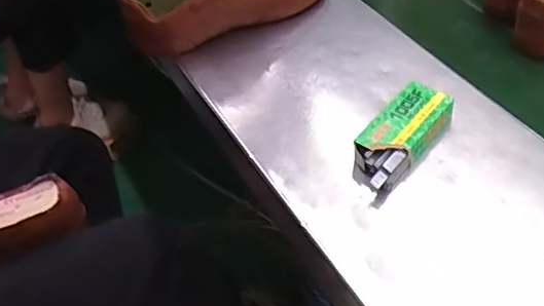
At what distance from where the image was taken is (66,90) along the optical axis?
153.9 cm

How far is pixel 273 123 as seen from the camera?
599mm

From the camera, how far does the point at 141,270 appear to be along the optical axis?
672 millimetres

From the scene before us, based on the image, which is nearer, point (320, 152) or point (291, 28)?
point (320, 152)

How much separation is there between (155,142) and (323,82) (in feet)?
3.335

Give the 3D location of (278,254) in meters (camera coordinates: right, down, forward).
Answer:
(0.013, 0.187, 1.065)

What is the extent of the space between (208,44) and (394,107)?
254 millimetres

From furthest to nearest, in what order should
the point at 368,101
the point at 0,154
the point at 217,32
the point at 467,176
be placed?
the point at 0,154
the point at 217,32
the point at 368,101
the point at 467,176

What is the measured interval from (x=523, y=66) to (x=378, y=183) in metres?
0.306

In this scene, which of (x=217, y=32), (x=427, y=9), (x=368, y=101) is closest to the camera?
(x=368, y=101)

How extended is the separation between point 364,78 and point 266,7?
0.153 meters

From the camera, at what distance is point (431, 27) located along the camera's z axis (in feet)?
2.770

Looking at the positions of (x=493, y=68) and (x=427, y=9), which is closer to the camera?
(x=493, y=68)

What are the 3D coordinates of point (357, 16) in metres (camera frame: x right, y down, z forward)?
(0.106, -0.168, 0.696)

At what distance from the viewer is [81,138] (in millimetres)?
997

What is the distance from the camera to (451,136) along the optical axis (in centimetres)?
56.1

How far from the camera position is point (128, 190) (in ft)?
4.982

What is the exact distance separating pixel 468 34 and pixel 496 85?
0.142m

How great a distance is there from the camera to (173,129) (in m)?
1.587

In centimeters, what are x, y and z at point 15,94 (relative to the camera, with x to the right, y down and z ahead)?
(-70.1, -16.1, 162.6)

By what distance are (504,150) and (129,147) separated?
116.4cm

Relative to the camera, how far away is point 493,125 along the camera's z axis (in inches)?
21.95

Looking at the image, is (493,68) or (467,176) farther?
(493,68)
